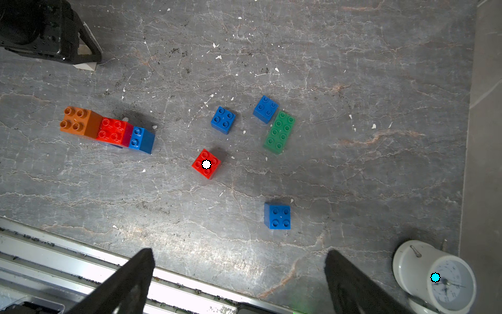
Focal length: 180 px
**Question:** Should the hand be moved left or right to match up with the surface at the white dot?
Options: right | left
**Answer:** left

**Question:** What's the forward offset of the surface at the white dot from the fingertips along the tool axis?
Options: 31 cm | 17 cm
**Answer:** 17 cm

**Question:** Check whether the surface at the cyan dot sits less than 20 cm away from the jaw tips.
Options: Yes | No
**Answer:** No

